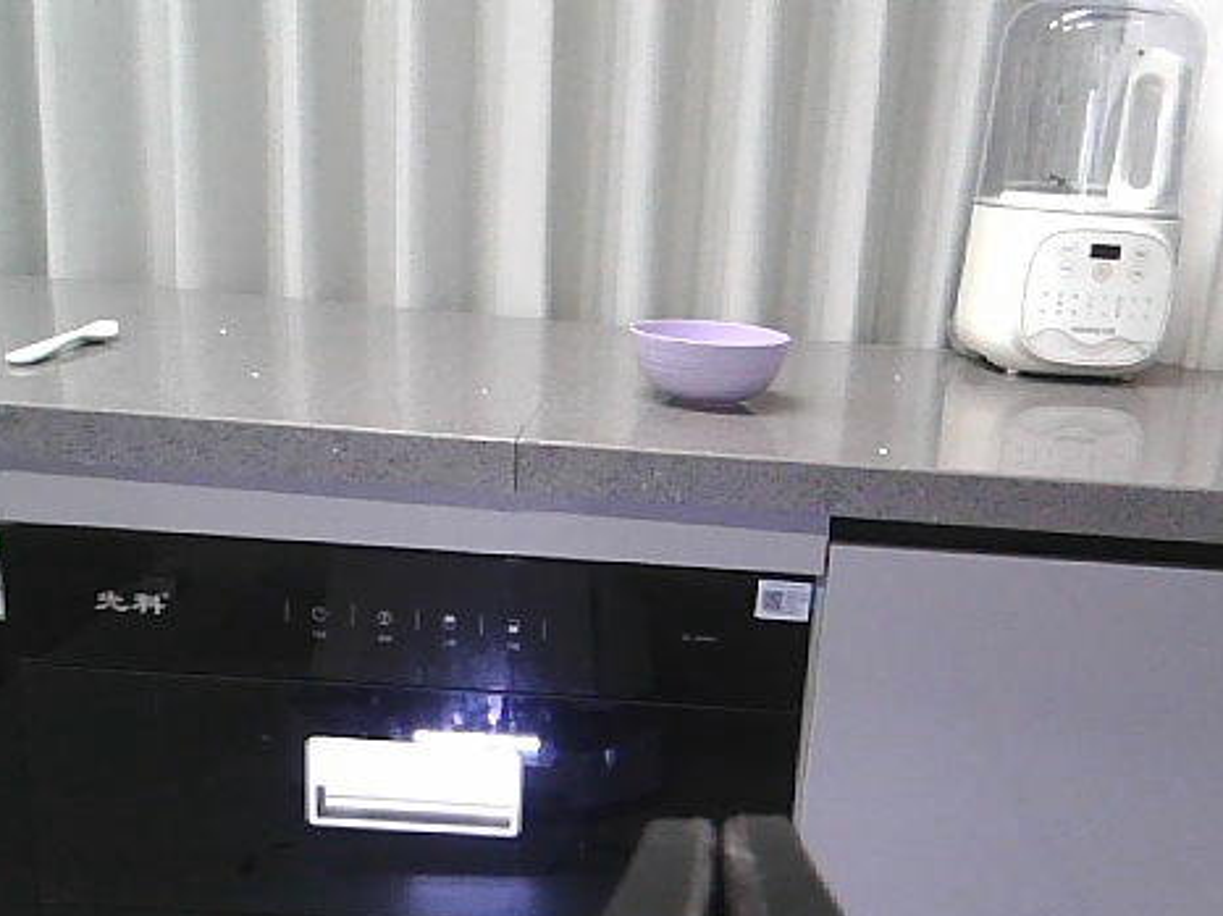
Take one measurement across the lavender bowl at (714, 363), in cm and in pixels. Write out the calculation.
True span ≈ 11.5 cm
Endpoints: (639, 363), (780, 363)
Span in the image = 780 − 639 = 141 px
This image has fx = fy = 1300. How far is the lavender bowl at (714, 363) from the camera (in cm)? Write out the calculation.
Depth = focal length × true span / span in the image = 1300 × 11.5 / 141 = 106.0 cm
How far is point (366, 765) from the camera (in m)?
1.008
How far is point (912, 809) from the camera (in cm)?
102.2
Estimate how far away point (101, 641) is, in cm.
97.2
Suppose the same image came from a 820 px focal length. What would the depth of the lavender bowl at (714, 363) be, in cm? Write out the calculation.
Depth = focal length × true span / span in the image = 820 × 11.5 / 141 = 66.9 cm
